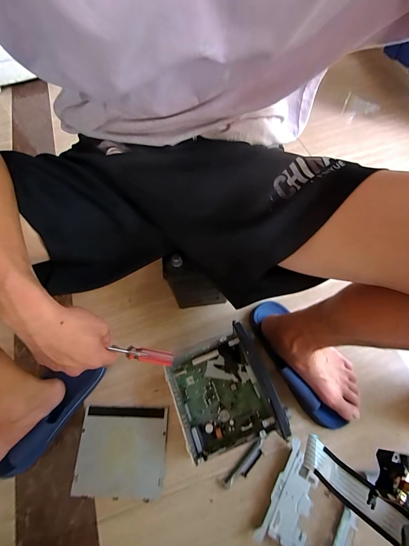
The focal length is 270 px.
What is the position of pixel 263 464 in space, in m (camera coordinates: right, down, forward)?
(0.111, 0.364, 0.513)

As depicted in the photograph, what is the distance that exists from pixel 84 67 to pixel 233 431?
1.913 feet

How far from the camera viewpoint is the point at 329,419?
0.508 m

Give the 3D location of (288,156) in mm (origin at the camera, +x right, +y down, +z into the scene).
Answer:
(103, -143, 330)

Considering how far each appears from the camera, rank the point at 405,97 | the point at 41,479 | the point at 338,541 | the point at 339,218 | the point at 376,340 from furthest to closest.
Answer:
1. the point at 405,97
2. the point at 41,479
3. the point at 338,541
4. the point at 376,340
5. the point at 339,218

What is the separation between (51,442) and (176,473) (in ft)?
0.878

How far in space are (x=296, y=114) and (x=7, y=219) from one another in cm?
40.6

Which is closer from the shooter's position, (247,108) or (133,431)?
(247,108)

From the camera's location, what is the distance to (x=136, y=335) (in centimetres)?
63.3

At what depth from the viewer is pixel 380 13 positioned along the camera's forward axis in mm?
216

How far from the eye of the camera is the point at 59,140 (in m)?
0.966

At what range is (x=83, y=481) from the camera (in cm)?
51.7

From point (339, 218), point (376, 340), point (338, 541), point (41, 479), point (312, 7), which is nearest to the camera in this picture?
point (312, 7)

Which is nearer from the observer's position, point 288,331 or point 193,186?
point 193,186

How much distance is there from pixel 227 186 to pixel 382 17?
20.1 cm

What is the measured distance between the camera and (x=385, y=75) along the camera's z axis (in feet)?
3.187

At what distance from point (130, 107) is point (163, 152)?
2.39 inches

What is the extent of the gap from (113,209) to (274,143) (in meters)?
0.253

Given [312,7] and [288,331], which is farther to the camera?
[288,331]

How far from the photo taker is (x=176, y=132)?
0.315 m

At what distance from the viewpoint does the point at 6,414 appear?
454mm

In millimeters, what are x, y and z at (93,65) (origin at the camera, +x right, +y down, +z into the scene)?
(-98, -184, 240)

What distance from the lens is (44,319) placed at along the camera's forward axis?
295 millimetres
